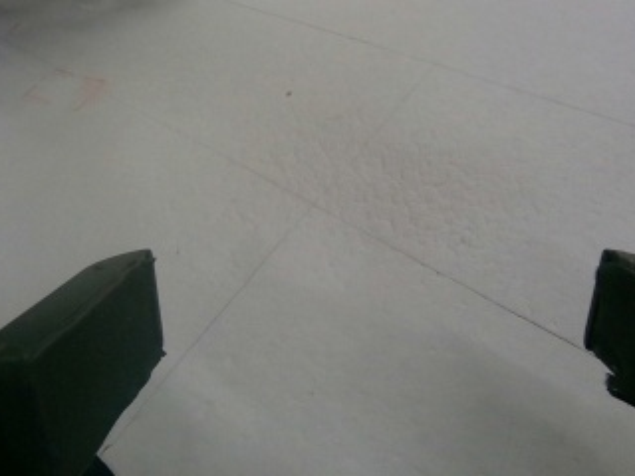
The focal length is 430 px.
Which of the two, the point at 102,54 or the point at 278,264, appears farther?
the point at 102,54

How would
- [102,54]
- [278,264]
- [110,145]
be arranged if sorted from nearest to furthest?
[278,264] < [110,145] < [102,54]

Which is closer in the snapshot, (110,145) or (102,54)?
(110,145)

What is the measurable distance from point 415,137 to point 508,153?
0.04 metres

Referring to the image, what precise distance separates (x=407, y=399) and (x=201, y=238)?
0.10 metres

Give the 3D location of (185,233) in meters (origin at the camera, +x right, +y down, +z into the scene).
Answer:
(-0.053, -0.002, 0.175)

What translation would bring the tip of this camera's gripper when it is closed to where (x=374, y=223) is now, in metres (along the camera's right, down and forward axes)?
(0.008, -0.012, 0.049)

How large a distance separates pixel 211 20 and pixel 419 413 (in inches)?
9.31

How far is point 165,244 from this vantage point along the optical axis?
0.17 metres

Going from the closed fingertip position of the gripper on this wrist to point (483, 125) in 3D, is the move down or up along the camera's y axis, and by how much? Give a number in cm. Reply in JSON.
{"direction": "up", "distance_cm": 5.3}

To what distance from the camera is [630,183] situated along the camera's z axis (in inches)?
5.93

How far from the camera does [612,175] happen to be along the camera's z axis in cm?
15.3

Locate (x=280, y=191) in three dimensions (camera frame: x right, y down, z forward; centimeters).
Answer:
(-1.5, -1.9, 17.7)

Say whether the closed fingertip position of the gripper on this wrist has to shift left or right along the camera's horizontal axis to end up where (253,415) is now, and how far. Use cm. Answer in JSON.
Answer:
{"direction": "left", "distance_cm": 3.3}

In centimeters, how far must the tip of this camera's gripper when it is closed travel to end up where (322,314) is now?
4.2

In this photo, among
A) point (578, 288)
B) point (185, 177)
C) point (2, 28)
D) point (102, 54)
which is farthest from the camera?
point (2, 28)

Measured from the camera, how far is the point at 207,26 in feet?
0.82

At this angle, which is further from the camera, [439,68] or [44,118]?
[44,118]

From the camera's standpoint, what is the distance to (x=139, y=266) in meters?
0.08

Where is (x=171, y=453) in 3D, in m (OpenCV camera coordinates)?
(-0.045, 0.066, 0.134)

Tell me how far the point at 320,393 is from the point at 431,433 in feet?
0.11

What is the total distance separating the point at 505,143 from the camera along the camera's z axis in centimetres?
16.9

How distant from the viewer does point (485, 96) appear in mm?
183

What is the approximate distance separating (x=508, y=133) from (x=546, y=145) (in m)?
0.01

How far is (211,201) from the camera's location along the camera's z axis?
0.594ft

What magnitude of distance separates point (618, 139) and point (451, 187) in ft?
0.22

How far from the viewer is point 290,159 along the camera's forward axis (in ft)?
0.61
